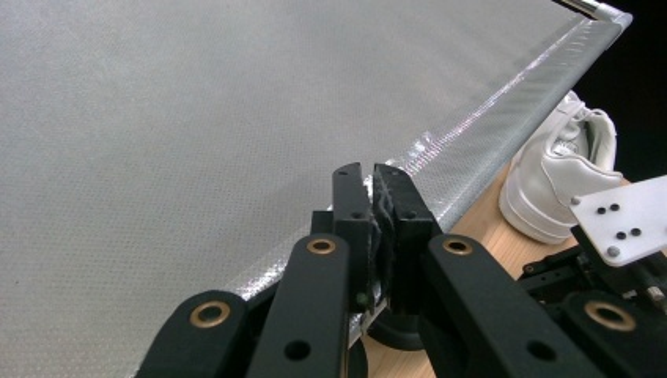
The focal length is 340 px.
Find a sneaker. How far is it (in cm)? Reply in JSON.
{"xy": [562, 169], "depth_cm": 31.9}
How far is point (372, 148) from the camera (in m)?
0.168
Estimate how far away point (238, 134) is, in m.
0.164
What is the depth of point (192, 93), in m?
0.173
